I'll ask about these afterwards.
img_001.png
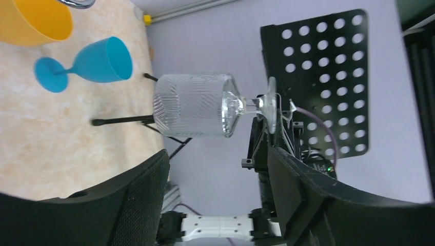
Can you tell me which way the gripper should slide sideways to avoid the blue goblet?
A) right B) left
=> A) right
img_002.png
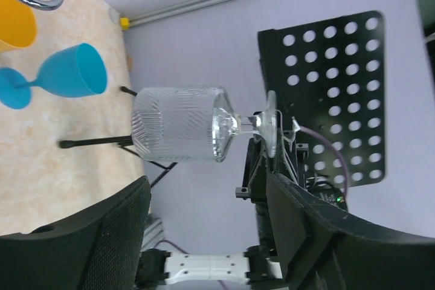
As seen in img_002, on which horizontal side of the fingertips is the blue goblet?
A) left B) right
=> A) left
